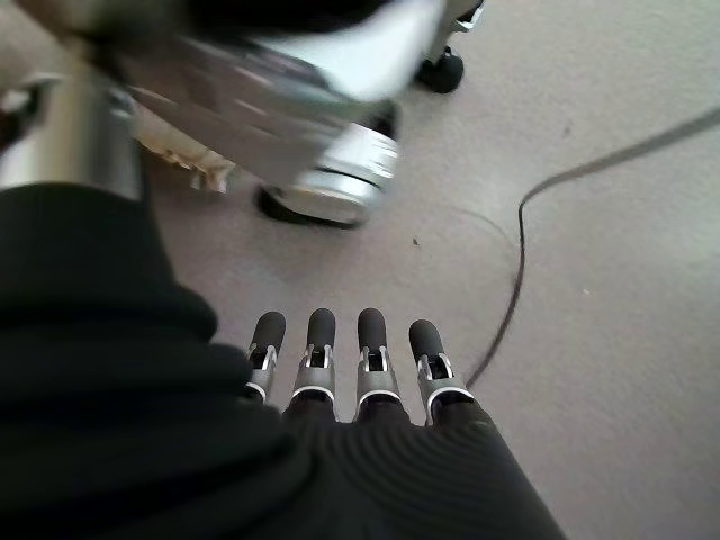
**For this image, determine the depth of the surface at (162, 187).**
571 millimeters

**Guess how far the surface at (219, 297) is from the lens.**
605 millimeters

**Along the viewing direction, how far away is the surface at (285, 222)?**
554 millimeters

**Estimate how far from the lens the surface at (456, 352) is.**
553 millimeters

**Estimate how far from the lens the surface at (172, 233) is.**
592 millimeters

**Tell me the distance between the surface at (257, 302) and the surface at (264, 305).**
15 millimeters

**Tell me how far it is between the surface at (219, 297) and the surface at (456, 352).**
420 millimeters

**What is the distance between the camera and the surface at (264, 305)?**
592 millimeters

